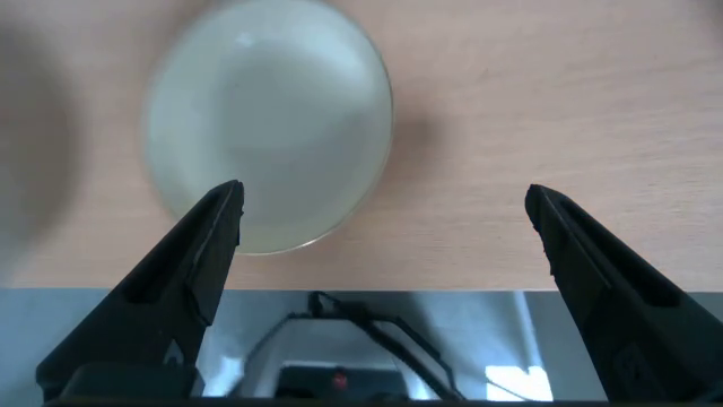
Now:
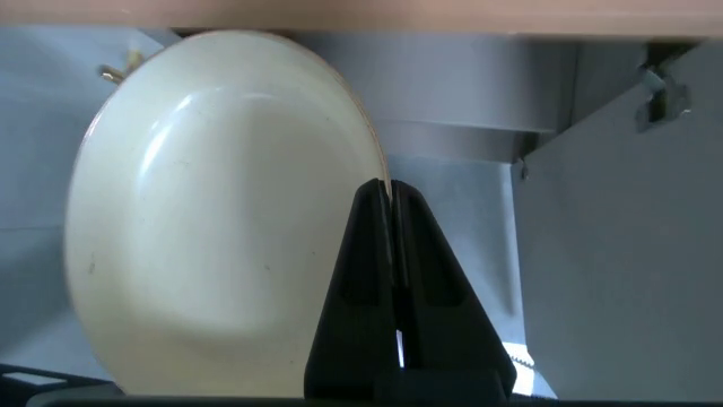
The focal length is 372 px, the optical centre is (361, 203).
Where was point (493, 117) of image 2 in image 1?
hidden
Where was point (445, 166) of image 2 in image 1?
hidden
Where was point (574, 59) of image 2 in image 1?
hidden
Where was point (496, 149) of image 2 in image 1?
hidden
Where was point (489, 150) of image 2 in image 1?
hidden
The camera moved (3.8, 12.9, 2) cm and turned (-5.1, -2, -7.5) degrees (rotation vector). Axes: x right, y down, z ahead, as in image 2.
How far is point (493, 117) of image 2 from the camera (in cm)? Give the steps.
Same point in image 1: hidden, so can't triangulate
Depth: about 53.4 cm
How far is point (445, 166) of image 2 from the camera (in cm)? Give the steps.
Same point in image 1: hidden, so can't triangulate
Depth: about 89.9 cm
